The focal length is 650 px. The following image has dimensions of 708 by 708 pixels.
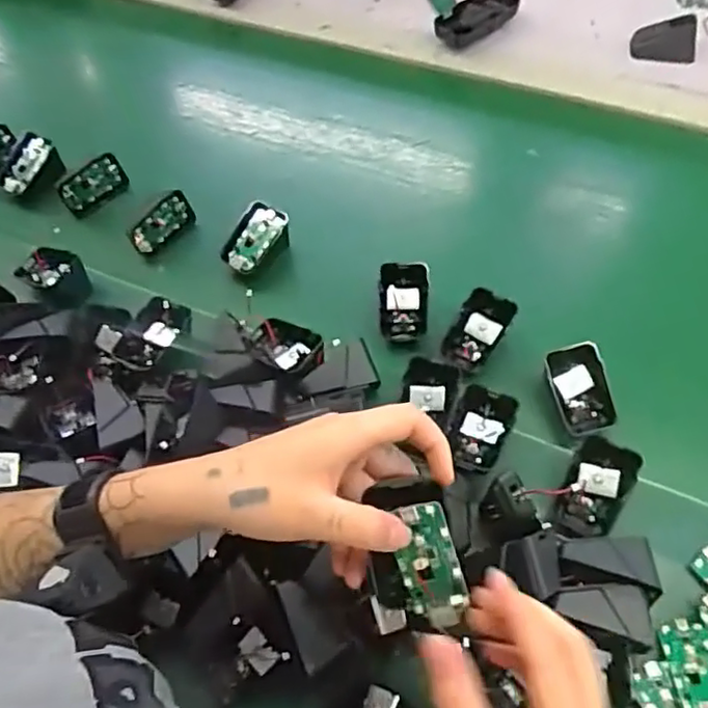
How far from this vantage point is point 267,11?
854 millimetres

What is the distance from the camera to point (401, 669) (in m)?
0.436

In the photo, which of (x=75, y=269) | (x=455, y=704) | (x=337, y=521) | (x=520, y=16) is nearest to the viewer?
(x=455, y=704)

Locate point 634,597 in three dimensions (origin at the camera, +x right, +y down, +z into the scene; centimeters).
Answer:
(18.2, 15.8, 42.4)

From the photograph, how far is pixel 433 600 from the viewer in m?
0.338

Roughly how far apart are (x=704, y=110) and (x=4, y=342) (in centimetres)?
74.6

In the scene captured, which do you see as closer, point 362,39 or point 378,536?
point 378,536

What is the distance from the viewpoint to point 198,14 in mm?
871

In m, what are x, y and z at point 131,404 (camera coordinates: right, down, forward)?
(-0.186, 0.042, 0.545)

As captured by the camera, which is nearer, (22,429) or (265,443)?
(265,443)

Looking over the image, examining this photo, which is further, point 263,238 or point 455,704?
point 263,238

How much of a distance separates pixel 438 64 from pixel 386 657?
0.650 m

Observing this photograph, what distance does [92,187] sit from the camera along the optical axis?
27.04 inches

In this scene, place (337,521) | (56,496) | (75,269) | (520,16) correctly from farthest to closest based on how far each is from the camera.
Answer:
1. (520,16)
2. (75,269)
3. (56,496)
4. (337,521)

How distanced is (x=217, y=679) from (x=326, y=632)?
84 millimetres

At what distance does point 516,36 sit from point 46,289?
0.609m

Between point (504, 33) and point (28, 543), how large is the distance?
745 millimetres

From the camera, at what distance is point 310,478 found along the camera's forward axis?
1.087 feet

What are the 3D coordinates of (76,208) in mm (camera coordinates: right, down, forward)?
(-292, -154, 688)

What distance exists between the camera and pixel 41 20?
97.9 centimetres

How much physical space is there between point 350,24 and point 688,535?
0.699 metres

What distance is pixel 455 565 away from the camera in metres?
0.332

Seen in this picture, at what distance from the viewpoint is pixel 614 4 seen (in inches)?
31.60
